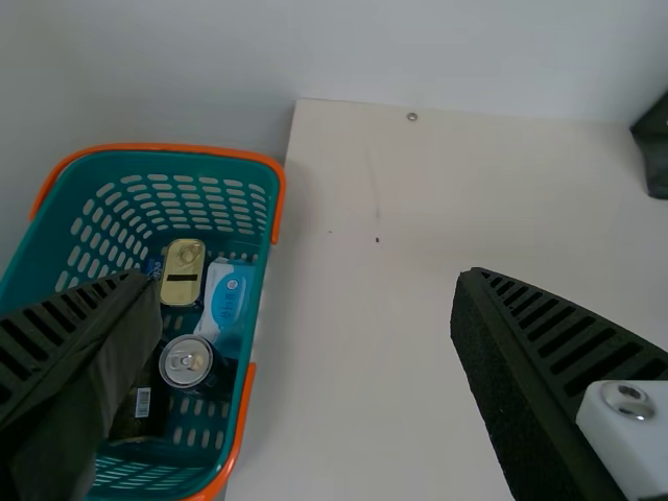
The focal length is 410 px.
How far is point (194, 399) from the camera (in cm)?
53.7
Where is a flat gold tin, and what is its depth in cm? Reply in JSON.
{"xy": [184, 268], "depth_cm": 57.3}
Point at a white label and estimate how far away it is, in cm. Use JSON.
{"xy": [144, 402], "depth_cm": 47.5}
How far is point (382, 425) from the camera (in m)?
0.40
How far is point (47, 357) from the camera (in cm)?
7.7
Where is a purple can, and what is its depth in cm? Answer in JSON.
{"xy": [186, 360], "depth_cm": 41.4}
